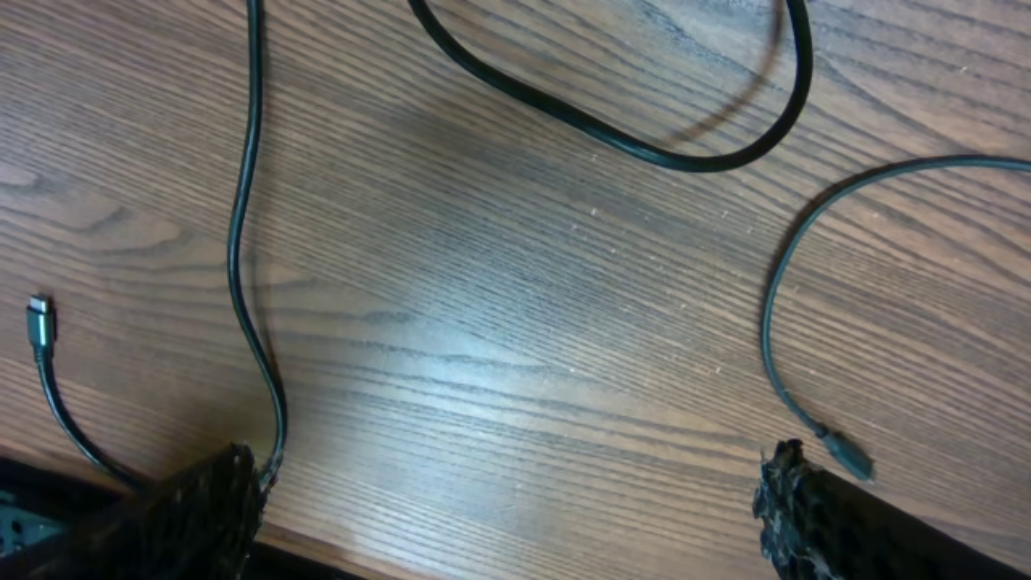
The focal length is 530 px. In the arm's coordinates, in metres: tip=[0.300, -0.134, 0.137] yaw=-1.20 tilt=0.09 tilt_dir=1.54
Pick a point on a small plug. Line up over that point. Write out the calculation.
Small plug: pixel (41, 319)
Spot straight below the gripper: (544, 232)
Error right in the image ~ -0.262 m
Error up in the image ~ -0.056 m
Image right, in the arm's axes = (cos(yaw), sin(yaw)) = (cos(-1.20), sin(-1.20)) = (0.362, -0.932)
Image up, in the arm's axes = (-sin(yaw), cos(yaw)) = (0.932, 0.362)
Move = error right * image right + error up * image up = -0.262 * (0.362, -0.932) + (-0.056) * (0.932, 0.362) = (-0.147, 0.224) m
New position = tip + move = (0.300, -0.134) + (-0.147, 0.224) = (0.153, 0.090) m
Length of the move = sqrt((-0.147)**2 + 0.224**2) = 0.268 m
Lined up before the move (within 0.02 m)? 0.268 >= 0.02, so no
